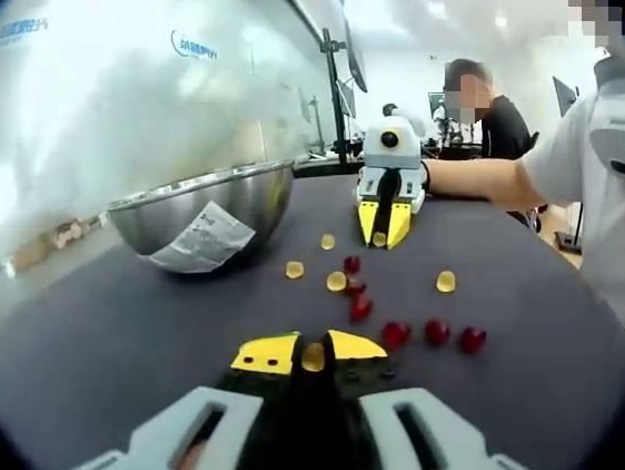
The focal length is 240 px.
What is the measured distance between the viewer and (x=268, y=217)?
19.6 centimetres

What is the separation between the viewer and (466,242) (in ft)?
0.720

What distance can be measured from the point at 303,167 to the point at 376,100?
2.748 metres

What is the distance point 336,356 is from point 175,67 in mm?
814

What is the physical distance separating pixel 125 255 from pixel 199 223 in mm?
296

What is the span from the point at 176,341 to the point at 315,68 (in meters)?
2.744

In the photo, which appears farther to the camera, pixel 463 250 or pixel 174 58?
pixel 174 58

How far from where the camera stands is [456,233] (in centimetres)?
24.3

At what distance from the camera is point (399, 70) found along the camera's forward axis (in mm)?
2897

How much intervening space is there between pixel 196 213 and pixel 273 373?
0.374ft

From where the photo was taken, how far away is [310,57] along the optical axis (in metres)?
1.946

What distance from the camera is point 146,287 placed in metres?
0.204

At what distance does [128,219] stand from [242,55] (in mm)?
1099

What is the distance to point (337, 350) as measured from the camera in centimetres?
9.3

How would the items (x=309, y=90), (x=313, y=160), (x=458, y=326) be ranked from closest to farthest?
(x=458, y=326), (x=313, y=160), (x=309, y=90)

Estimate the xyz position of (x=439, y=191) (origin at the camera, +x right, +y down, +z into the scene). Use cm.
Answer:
(22.0, -7.6, 35.9)

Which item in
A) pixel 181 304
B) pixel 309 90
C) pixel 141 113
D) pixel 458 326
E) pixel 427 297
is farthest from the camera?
pixel 309 90

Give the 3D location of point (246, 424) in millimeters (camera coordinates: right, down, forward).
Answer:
(-17, 50, 45)

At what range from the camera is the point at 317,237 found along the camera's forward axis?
0.281 metres

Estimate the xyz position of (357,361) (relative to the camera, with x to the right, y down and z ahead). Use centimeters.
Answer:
(1.8, 5.1, 8.4)

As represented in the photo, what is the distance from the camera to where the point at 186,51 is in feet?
1.668

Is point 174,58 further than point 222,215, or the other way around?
point 174,58

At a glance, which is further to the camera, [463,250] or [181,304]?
[463,250]
